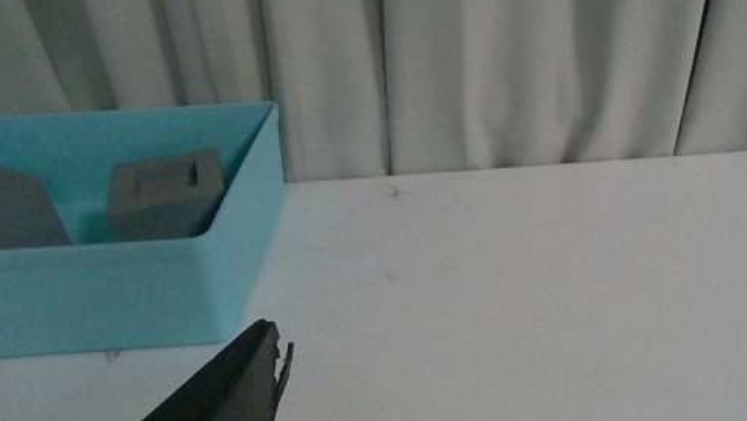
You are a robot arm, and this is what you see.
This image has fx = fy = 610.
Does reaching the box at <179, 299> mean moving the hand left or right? left
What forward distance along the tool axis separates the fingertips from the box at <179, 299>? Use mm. roughly 255 millimeters
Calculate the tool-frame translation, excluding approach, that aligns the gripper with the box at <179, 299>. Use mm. 200 millimeters left; 213 millimeters down
